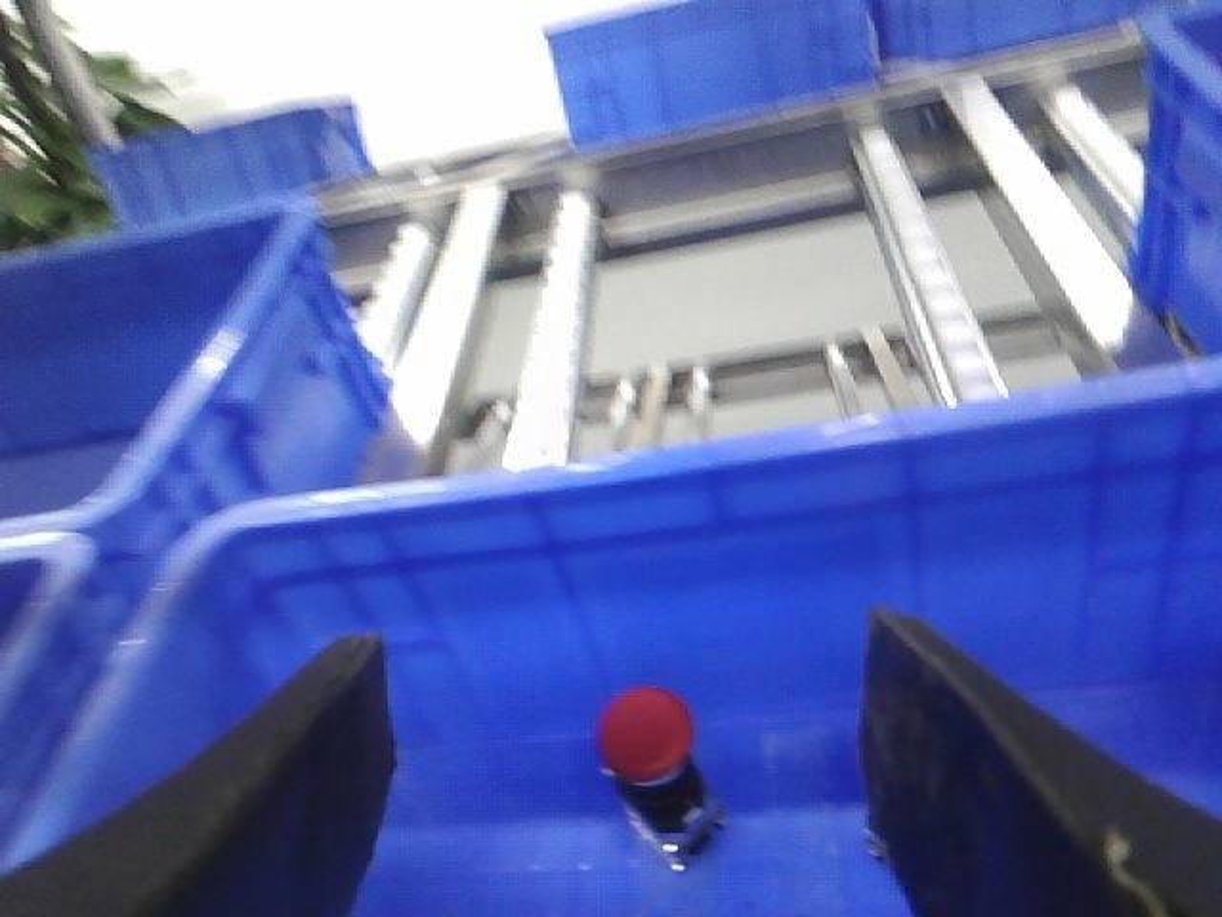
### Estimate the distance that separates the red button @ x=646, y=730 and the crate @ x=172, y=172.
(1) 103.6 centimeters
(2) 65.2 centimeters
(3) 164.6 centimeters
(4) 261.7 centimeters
(3) 164.6 centimeters

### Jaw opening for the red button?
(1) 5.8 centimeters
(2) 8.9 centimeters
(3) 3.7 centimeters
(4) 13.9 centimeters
(3) 3.7 centimeters

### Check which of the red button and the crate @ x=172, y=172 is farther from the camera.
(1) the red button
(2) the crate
(2) the crate

